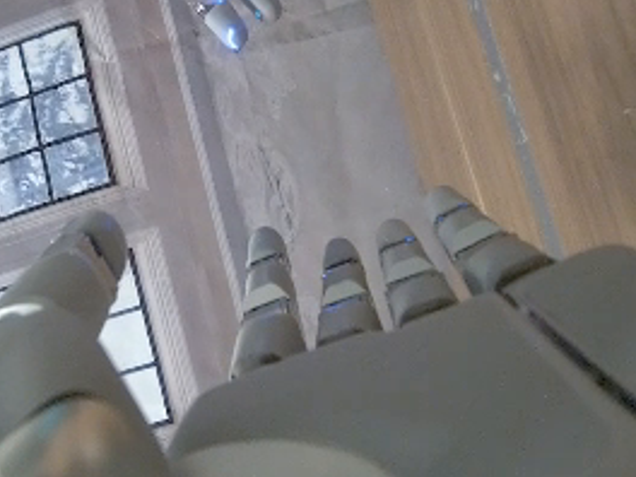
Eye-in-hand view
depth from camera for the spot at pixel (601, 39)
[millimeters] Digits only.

194

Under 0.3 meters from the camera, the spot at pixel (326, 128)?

No

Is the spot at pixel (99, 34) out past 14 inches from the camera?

Yes

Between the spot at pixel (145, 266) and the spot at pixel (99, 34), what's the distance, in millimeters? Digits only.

226

